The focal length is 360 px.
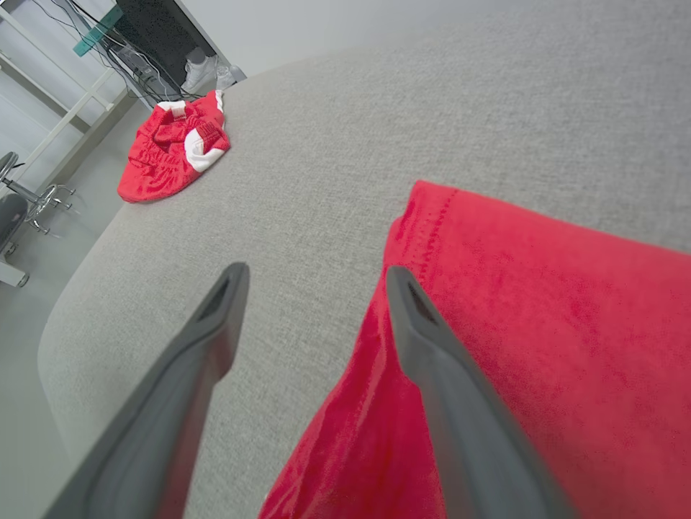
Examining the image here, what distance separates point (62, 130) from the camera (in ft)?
8.182

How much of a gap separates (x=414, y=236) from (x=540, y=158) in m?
0.091

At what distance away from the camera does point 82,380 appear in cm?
29.1

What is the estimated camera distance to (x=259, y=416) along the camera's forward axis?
0.581 feet

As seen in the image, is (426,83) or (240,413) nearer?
(240,413)

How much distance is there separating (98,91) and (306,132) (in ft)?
10.334

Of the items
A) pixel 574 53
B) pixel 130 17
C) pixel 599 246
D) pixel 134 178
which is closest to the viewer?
pixel 599 246

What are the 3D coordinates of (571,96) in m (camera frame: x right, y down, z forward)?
(0.118, -0.085, 0.187)

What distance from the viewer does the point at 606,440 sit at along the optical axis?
0.079 metres

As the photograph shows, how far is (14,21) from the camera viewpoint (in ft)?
6.903

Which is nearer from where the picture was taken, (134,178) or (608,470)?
(608,470)

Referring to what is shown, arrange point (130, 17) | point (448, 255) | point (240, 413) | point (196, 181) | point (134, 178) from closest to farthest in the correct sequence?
point (448, 255), point (240, 413), point (196, 181), point (134, 178), point (130, 17)

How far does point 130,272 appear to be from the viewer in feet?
1.091

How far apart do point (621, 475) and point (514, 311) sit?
42mm

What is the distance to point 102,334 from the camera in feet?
1.002

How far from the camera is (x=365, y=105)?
0.914 feet

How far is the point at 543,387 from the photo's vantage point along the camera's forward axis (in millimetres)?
89

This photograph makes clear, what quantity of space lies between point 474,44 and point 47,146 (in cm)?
329.9

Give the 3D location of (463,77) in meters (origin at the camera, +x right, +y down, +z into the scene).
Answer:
(0.079, -0.123, 0.241)

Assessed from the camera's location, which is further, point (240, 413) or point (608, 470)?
point (240, 413)

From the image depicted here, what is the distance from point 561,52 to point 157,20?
201.6 cm

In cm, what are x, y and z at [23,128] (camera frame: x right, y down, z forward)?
(-239.0, -97.3, 237.7)

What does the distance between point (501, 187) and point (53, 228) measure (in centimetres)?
297.1
